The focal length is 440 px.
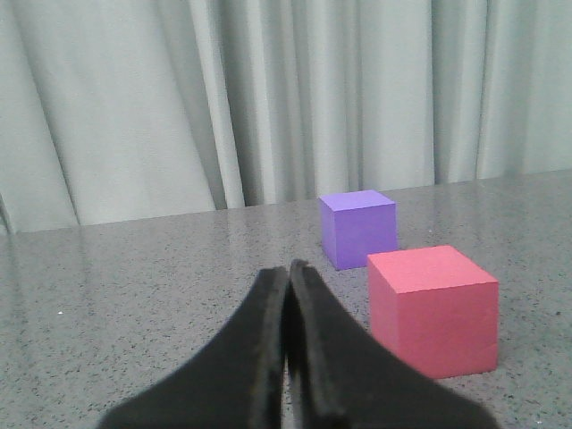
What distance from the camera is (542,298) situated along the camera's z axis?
13.36 inches

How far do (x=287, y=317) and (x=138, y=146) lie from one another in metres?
0.584

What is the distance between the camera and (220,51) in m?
0.618

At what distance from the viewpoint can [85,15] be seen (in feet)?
1.936

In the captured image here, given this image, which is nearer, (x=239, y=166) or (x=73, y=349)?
(x=73, y=349)

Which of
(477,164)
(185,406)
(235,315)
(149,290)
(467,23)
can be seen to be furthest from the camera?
(477,164)

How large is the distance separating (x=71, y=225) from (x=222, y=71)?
1.043 feet

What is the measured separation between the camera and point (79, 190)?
648 millimetres

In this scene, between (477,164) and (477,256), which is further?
(477,164)

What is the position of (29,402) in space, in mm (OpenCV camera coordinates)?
(-158, 128, 272)

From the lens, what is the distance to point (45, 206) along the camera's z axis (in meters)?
0.636

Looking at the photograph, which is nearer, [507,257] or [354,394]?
[354,394]

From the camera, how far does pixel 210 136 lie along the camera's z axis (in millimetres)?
661

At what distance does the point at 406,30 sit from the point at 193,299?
19.34 inches

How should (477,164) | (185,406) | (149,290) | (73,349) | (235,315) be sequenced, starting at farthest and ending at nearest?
1. (477,164)
2. (149,290)
3. (73,349)
4. (235,315)
5. (185,406)

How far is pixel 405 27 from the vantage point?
0.642 m

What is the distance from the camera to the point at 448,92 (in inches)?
27.33

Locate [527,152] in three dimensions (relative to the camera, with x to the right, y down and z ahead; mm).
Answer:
(401, -70, 736)

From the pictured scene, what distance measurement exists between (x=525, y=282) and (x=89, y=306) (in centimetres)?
37.4

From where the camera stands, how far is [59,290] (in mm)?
434

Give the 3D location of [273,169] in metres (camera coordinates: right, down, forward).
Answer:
(-0.020, -0.039, 0.670)

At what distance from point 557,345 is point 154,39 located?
0.570m

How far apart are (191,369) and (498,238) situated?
46.3 cm
